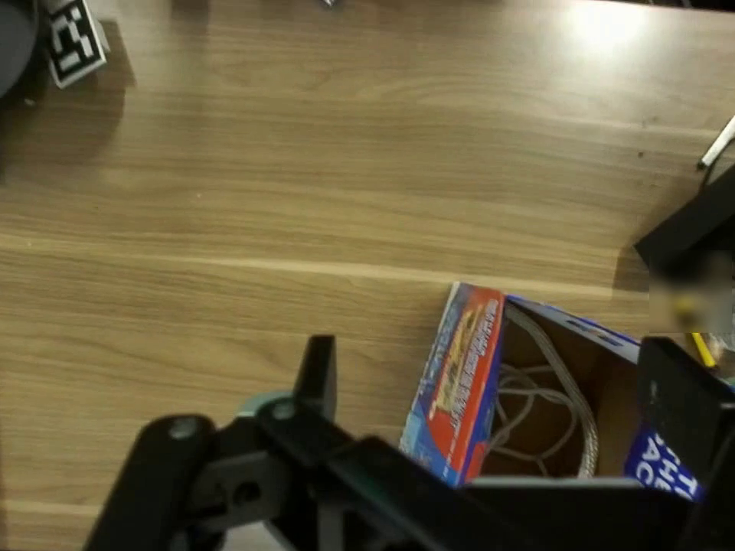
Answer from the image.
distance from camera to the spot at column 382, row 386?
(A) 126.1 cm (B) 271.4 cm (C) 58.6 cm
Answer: C
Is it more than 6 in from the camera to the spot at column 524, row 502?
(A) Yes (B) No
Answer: B
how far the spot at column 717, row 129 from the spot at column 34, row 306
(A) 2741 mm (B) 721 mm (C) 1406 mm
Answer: B
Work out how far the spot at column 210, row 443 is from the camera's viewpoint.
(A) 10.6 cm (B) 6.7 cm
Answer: A
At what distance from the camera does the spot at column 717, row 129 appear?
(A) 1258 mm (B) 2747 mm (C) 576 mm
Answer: C
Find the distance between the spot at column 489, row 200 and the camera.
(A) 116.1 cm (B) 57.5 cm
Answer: B
